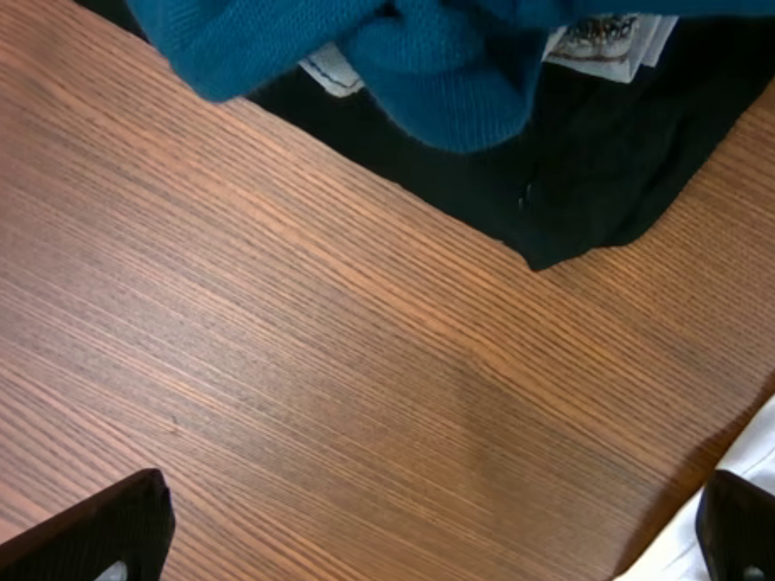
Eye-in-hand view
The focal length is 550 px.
Still short of the black garment at (563,192) after the jaws advance 60mm straight ahead?
A: Yes
B: No

A: Yes

Is the robot's tool lined up with the black garment at (563,192), allowing 20mm of error?
A: Yes
B: No

B: No

